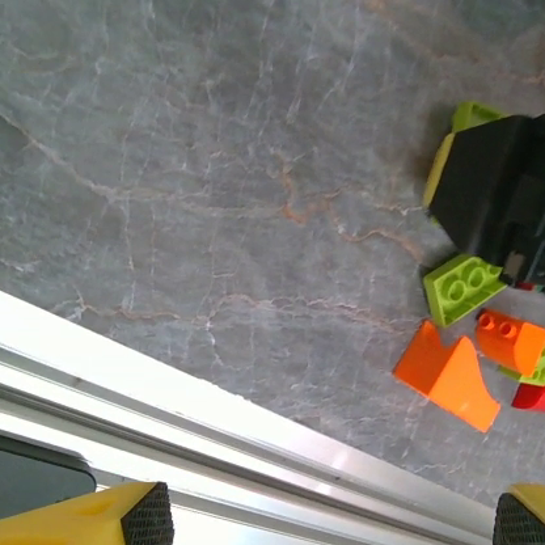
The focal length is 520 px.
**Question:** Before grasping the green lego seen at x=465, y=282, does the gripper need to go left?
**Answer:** no

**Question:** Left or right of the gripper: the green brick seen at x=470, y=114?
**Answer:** right

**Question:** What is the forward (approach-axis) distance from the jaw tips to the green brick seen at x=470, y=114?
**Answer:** roughly 21.2 cm

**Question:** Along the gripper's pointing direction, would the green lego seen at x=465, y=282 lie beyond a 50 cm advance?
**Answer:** no

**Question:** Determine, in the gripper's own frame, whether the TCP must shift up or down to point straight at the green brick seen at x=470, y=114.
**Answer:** up

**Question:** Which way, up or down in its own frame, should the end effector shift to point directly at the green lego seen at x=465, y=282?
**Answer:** down

